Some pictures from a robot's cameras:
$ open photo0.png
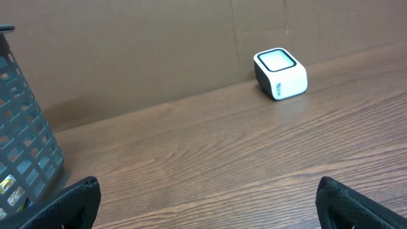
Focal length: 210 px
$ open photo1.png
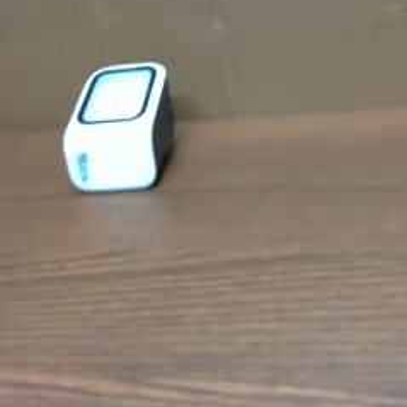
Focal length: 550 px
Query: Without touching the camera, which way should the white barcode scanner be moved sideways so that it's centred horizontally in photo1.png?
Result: right
